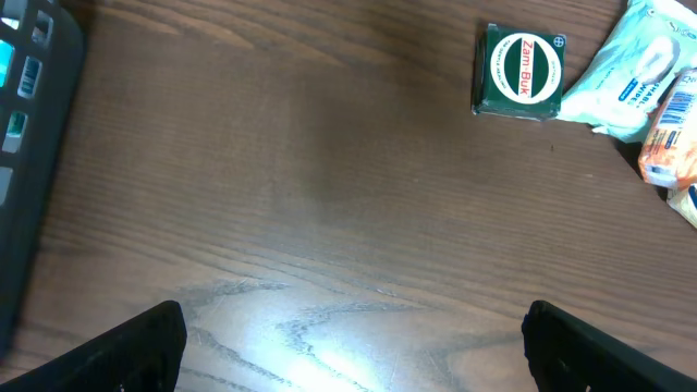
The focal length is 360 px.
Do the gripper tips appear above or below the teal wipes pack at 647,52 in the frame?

Below.

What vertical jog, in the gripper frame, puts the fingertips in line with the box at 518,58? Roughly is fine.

5 centimetres up.

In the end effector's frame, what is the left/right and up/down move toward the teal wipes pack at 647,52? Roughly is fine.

22 centimetres to the right / 5 centimetres up.

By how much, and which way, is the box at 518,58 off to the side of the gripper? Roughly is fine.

13 centimetres to the right.

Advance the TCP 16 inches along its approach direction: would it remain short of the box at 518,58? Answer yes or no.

No.

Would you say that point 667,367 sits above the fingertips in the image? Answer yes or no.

No.

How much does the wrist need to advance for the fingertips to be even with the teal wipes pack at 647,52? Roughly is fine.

21 centimetres.

